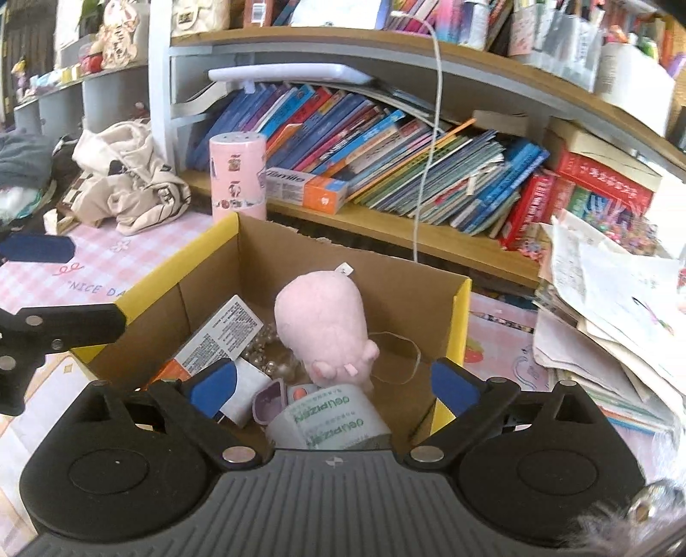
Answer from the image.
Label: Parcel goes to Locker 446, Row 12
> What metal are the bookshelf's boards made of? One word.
Wood
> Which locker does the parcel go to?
Locker 446
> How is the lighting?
The scene is brightly lit, with some overexposed white areas on the right.
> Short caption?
Gripper over a box on a cluttered desk
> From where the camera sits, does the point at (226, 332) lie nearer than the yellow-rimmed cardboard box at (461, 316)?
No
